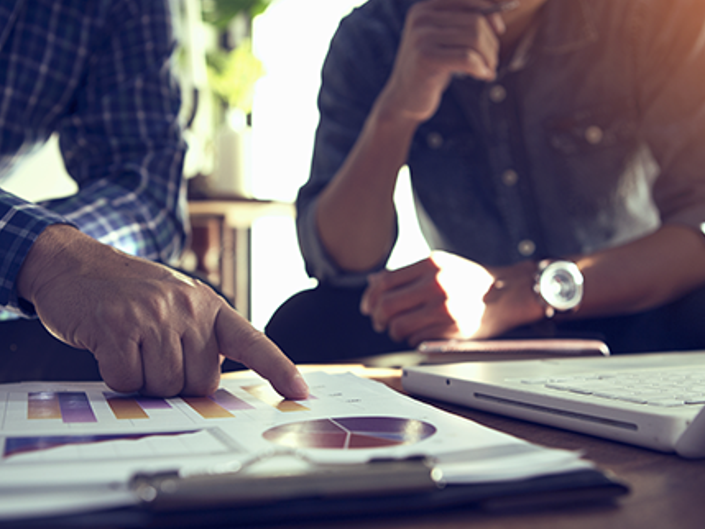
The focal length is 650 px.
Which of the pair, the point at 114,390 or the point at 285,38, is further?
the point at 285,38

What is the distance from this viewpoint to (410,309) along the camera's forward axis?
2.76 ft

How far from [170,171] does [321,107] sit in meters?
0.40

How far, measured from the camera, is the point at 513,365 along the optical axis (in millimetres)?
512

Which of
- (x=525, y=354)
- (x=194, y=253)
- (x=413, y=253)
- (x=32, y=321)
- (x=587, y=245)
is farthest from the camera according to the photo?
(x=413, y=253)

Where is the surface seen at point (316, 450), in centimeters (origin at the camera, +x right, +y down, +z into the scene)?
(-1, 7, 26)

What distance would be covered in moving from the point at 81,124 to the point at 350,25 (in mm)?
533

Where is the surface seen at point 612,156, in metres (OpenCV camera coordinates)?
(0.46, -0.19, 1.14)

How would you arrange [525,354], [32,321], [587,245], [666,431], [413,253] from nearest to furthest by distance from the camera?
[666,431], [525,354], [32,321], [587,245], [413,253]

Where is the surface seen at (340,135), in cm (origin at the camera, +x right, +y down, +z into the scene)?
(-2, -24, 120)

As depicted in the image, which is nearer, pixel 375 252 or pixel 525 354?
pixel 525 354

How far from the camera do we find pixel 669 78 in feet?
3.46

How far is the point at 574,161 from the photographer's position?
1.15 meters

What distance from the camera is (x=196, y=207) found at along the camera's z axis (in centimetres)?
187

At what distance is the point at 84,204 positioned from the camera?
802 mm

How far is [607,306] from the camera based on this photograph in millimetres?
871

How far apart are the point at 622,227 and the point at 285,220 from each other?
1913 mm

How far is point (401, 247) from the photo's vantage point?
2640 mm

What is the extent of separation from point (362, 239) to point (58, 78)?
0.52 meters

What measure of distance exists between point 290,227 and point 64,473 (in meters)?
2.74

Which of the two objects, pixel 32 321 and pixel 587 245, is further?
pixel 587 245

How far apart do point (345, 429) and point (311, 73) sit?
2.73 metres

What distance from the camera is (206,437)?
28 centimetres
